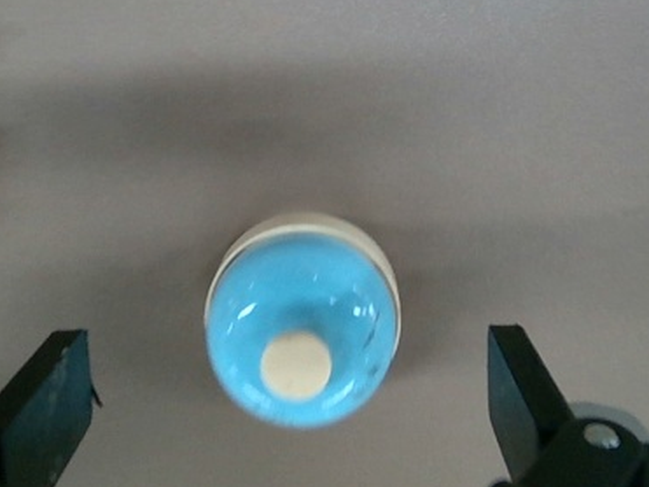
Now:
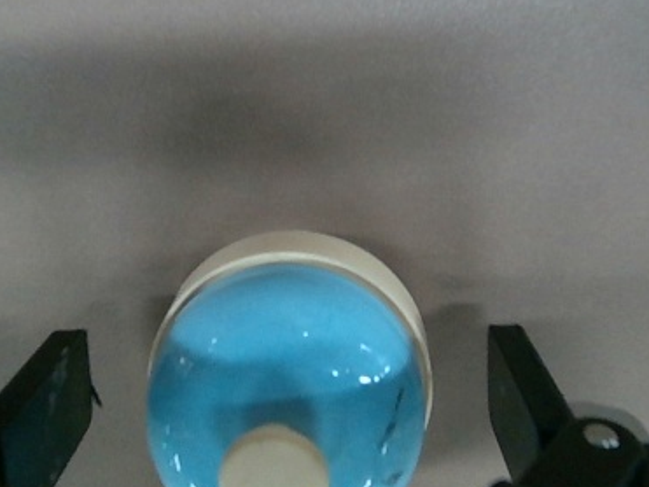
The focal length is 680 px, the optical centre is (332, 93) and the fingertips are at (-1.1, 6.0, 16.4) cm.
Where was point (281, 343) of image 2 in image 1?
[299, 283]
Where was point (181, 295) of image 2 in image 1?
[229, 254]
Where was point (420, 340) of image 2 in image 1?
[392, 287]
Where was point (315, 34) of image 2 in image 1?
[321, 77]
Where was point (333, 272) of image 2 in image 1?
[333, 238]
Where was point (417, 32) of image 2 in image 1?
[391, 76]
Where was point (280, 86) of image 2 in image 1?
[297, 112]
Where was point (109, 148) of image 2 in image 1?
[179, 153]
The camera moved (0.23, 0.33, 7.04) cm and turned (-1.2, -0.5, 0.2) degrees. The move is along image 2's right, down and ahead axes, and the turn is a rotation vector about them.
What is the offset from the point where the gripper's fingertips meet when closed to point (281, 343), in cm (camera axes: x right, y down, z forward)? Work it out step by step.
Match in image 1: (299, 283)
Lens distortion: small
Without the rotation = (299, 283) rotated by (1.2, 0.5, -0.2) degrees = (306, 268)
Shift in y = 268 - 343 = -75 px
Pixels from centre = 268 - 93 = 175 px
Depth = (focal length · move down - pixels from centre · move ahead) / shift = (680 · 0.33 - 175 · 7.04) / (-75) = (224.4 - 1232) / (-75) = -1007.6 / (-75) = 13.4 cm
Right of the camera = (x - centre x) · depth / focal length = (281 - 332) · 13.4 / 680 = -1.0 cm
Down from the camera = (y - centre y) · depth / focal length = (343 - 93) · 13.4 / 680 = 4.9 cm
From the fingertips = (right, down, depth) - fingertips = (-1.0, 4.9, 13.4) - (-1.1, 6.0, 16.4) = (0.1, -1.1, -3.0) cm
Would closing now pinch that exact spot? maybe
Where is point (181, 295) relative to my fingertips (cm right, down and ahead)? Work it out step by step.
Match in image 1: (229, 254)
Lens distortion: small
Without the rotation = (229, 254) rotated by (1.2, 0.5, -0.2) degrees = (236, 239)
Shift in y = 239 - 295 = -56 px
Pixels from centre = 239 - 93 = 146 px
Depth = (focal length · move down - pixels from centre · move ahead) / shift = (680 · 0.33 - 146 · 7.04) / (-56) = (224.4 - 1027.84) / (-56) = -803.44 / (-56) = 14.3 cm
Right of the camera = (x - centre x) · depth / focal length = (181 - 332) · 14.3 / 680 = -3.2 cm
Down from the camera = (y - centre y) · depth / focal length = (295 - 93) · 14.3 / 680 = 4.2 cm
From the fingertips = (right, down, depth) - fingertips = (-3.2, 4.2, 14.3) - (-1.1, 6.0, 16.4) = (-2.1, -1.8, -2.1) cm
Would closing now pinch that exact spot? no
